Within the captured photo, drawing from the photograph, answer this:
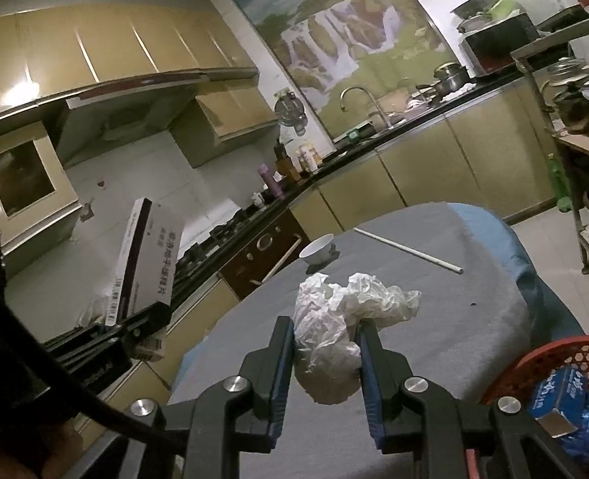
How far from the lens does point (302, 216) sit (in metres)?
1.672

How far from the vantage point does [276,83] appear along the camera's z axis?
2238 millimetres

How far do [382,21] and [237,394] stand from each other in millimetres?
2379

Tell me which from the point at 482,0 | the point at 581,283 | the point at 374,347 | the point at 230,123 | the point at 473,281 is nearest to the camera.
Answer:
the point at 374,347

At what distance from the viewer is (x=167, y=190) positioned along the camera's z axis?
1.735 m

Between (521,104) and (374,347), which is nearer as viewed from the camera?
(374,347)

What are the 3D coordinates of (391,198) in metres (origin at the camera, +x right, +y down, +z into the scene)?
(0.551, -0.234, 1.710)

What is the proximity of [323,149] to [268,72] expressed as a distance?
773 mm

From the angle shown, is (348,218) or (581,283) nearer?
(581,283)

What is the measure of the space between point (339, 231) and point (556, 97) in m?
1.456

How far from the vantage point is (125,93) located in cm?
109.8

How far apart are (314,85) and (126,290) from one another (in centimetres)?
233.6

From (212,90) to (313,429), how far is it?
200.8 centimetres

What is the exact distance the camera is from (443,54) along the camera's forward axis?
1672 millimetres

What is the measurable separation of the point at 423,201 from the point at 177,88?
4.862 ft

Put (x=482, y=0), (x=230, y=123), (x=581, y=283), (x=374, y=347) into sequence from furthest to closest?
(x=230, y=123), (x=482, y=0), (x=581, y=283), (x=374, y=347)

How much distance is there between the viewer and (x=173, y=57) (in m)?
1.501

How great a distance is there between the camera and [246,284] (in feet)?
3.883

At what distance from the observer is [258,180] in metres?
2.429

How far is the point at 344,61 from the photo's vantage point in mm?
2002

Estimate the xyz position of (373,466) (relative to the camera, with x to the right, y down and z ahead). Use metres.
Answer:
(0.078, 0.243, 0.260)

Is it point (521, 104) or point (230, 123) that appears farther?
point (230, 123)

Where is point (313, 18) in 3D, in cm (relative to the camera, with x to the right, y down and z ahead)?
(10.9, -166.4, 191.3)
